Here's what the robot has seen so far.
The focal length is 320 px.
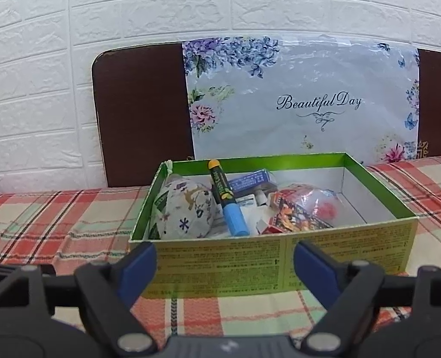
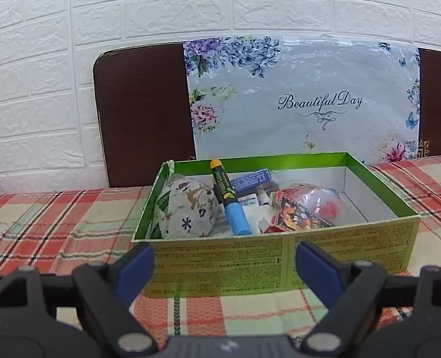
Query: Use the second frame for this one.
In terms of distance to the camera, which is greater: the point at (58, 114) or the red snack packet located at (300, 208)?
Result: point at (58, 114)
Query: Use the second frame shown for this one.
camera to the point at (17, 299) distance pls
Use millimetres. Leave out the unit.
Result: 71
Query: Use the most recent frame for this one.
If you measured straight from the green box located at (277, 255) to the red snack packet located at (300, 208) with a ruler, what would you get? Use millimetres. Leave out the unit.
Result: 71
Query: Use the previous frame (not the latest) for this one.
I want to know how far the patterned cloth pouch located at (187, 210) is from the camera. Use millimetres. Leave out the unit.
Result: 307
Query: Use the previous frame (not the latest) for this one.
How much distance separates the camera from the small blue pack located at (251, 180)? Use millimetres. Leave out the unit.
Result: 397
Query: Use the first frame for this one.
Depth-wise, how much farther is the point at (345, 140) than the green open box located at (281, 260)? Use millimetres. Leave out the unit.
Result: 309
